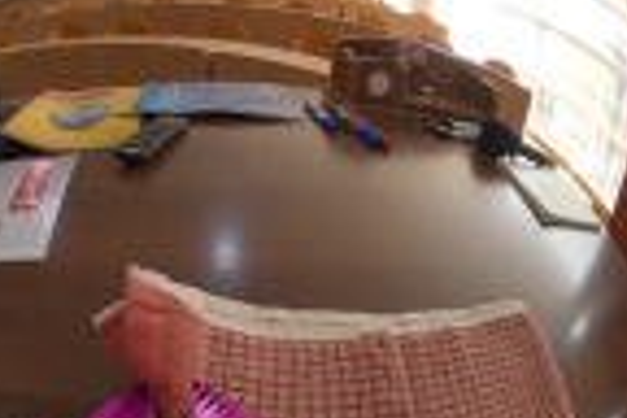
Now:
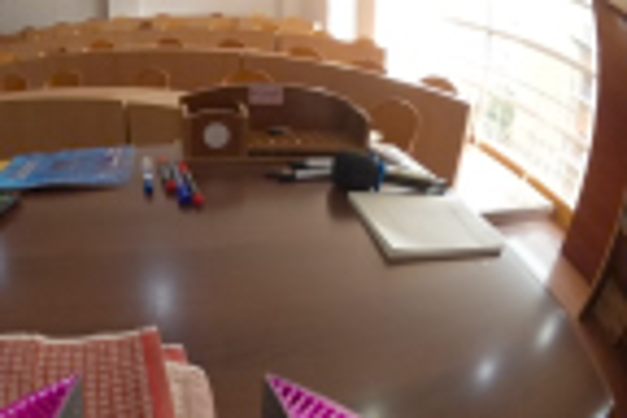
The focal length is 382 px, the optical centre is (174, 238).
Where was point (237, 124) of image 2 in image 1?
[398, 75]
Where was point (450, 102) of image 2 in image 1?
[515, 87]
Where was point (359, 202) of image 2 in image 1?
[509, 167]
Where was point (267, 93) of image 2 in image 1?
[410, 50]
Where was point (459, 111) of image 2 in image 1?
[523, 97]
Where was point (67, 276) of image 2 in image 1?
[298, 209]
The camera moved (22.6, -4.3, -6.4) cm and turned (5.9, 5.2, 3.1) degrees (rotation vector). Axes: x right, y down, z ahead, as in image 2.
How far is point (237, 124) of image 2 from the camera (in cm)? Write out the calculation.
Match in image 1: (398, 75)
Lens distortion: too large to triangulate
Depth by eye ≈ 70.0 cm
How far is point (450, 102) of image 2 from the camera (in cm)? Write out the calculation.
Match in image 1: (515, 87)
Lens distortion: too large to triangulate
Depth by eye ≈ 190.2 cm
